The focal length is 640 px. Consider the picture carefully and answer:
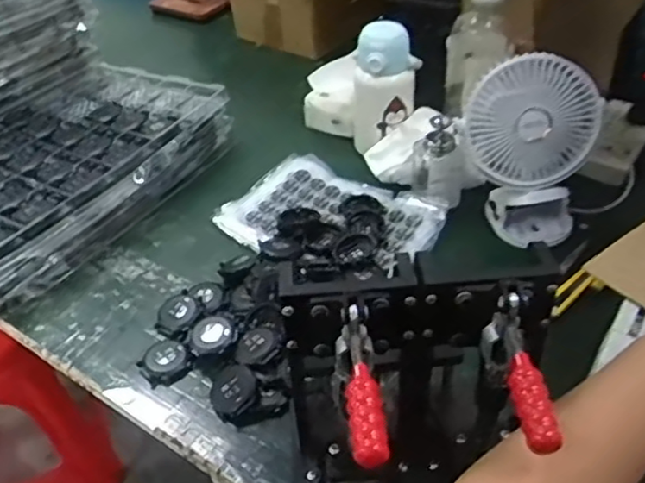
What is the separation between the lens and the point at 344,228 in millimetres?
787

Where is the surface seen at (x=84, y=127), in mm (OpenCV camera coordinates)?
(-343, -165, 916)

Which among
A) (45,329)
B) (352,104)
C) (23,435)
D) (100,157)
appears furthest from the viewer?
(23,435)

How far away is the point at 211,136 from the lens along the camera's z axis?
954 millimetres

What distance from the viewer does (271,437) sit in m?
0.588

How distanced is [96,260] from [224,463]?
337mm

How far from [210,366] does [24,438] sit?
3.347 feet

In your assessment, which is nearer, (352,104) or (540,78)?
(540,78)

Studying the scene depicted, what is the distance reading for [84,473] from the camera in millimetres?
1264

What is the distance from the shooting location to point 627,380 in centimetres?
42.0

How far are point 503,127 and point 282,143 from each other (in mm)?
350

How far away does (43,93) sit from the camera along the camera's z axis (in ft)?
3.347

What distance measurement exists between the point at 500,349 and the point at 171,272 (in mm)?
449

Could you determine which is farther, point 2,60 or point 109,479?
point 109,479

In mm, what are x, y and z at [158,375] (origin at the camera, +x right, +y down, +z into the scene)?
(-165, 135, 642)

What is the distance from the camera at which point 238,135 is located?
96.7 centimetres

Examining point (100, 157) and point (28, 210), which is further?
point (100, 157)

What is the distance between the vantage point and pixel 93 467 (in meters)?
1.265

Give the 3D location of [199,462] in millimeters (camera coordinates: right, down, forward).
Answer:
(-111, 201, 579)

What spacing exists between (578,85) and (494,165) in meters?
0.137

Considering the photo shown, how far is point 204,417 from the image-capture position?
602 millimetres

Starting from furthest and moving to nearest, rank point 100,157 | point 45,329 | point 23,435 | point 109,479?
point 23,435
point 109,479
point 100,157
point 45,329

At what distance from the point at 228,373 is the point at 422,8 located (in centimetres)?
89.0
